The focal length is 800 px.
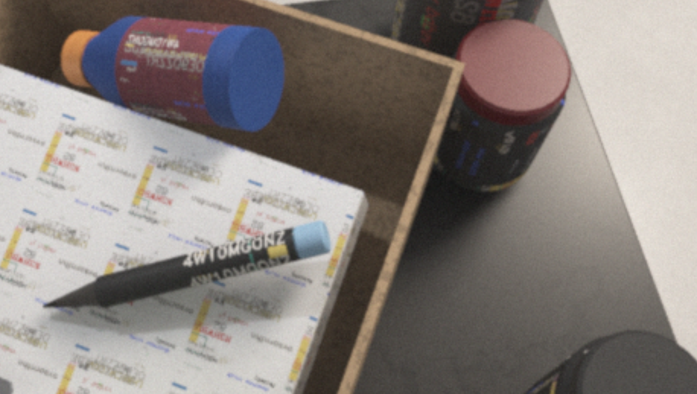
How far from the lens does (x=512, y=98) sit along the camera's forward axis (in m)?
0.42

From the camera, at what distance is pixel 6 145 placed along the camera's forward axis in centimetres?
39.4

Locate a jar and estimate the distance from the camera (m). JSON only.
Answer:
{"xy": [502, 104], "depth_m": 0.416}

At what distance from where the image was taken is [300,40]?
0.42m

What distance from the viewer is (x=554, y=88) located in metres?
0.42

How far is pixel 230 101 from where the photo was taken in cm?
36.5

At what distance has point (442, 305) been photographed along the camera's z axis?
0.47 metres

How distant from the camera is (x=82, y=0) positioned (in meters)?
0.47

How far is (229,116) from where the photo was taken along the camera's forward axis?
37.2 cm

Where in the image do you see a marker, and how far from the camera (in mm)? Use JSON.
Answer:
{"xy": [201, 266], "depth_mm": 361}
